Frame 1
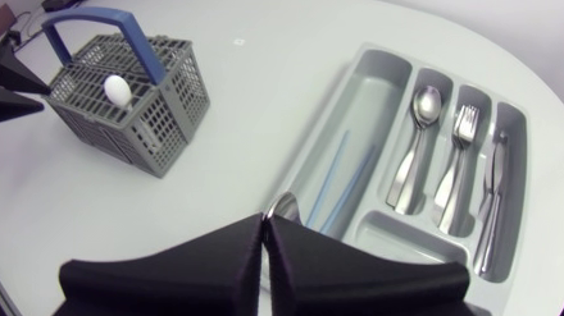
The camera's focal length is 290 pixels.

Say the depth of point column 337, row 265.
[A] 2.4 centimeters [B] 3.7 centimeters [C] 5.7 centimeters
[C]
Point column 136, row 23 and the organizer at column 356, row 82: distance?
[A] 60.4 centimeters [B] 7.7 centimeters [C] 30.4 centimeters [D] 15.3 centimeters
[C]
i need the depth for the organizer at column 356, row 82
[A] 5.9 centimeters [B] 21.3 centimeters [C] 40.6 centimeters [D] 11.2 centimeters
[C]
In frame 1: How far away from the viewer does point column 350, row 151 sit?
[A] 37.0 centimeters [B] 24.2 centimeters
[A]
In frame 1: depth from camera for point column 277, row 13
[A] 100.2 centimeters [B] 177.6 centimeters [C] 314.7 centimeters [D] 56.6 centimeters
[D]
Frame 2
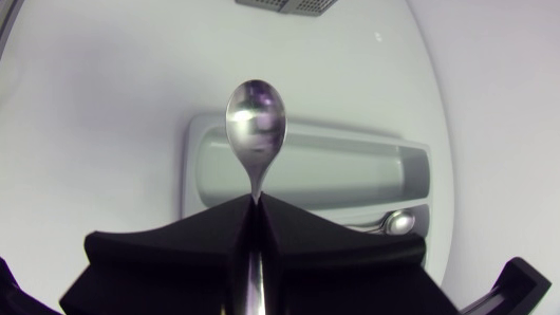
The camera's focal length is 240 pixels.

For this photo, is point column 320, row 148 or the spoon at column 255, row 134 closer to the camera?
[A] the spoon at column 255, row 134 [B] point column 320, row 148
[A]
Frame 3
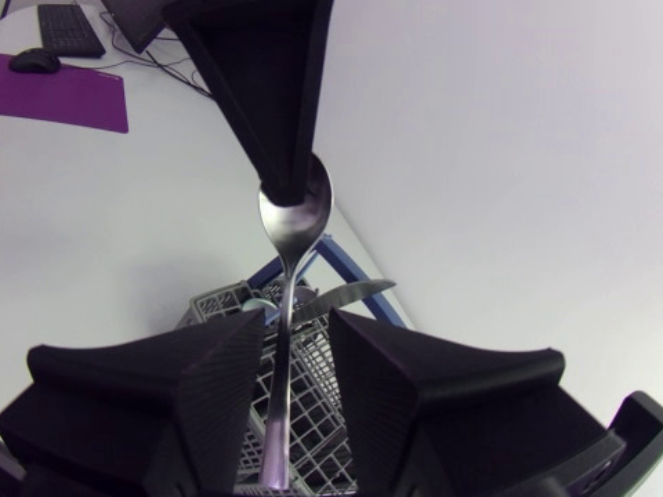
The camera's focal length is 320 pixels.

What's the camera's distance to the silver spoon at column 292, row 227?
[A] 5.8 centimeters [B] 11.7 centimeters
[B]
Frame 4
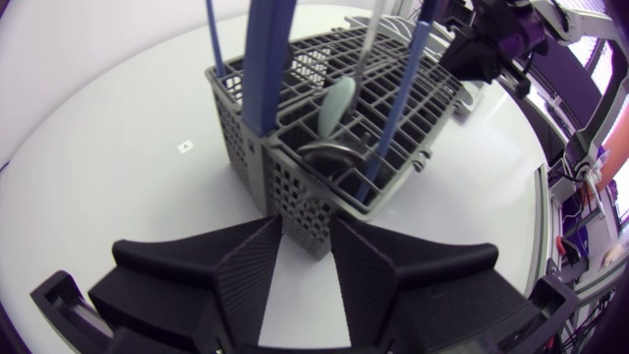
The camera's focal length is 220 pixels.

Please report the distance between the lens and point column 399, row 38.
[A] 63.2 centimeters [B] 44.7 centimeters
[B]
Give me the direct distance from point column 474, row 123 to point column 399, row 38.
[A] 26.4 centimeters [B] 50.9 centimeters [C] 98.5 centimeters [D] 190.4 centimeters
[A]
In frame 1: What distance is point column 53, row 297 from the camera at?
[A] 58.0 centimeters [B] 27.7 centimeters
[B]
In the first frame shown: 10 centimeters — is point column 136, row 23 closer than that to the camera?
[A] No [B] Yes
[A]
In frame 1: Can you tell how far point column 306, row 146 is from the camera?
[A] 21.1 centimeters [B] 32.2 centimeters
[B]
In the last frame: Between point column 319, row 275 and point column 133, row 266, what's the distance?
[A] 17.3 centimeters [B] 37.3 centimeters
[A]
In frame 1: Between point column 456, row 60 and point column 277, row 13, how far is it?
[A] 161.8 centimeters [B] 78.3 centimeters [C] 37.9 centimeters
[C]
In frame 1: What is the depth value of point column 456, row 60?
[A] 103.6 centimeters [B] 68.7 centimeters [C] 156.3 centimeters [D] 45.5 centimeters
[D]
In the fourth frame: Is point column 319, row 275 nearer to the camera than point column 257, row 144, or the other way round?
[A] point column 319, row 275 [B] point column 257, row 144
[B]
